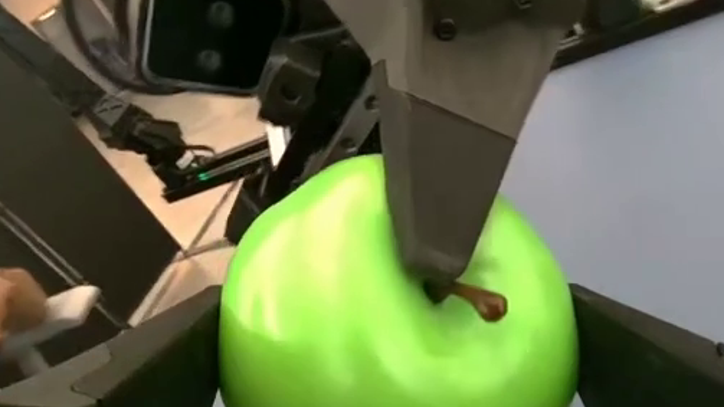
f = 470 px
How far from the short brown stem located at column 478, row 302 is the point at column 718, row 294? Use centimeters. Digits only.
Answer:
22.5
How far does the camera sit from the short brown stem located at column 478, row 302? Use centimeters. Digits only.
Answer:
8.1
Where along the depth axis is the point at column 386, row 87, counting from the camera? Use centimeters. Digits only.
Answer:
9.6
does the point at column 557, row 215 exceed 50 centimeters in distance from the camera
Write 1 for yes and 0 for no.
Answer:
0
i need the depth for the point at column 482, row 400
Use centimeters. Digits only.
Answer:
7.5
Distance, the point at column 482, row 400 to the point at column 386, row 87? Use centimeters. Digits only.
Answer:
6.2
